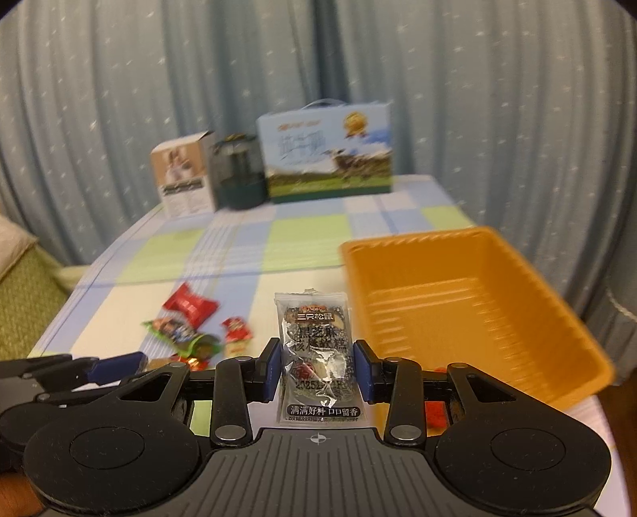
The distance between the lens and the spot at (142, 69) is 65 centimetres.
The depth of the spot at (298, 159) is 62 centimetres.
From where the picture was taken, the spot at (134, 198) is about 90 centimetres away.
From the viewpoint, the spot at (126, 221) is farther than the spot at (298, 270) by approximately 49 centimetres.
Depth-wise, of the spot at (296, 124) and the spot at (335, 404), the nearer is the spot at (335, 404).
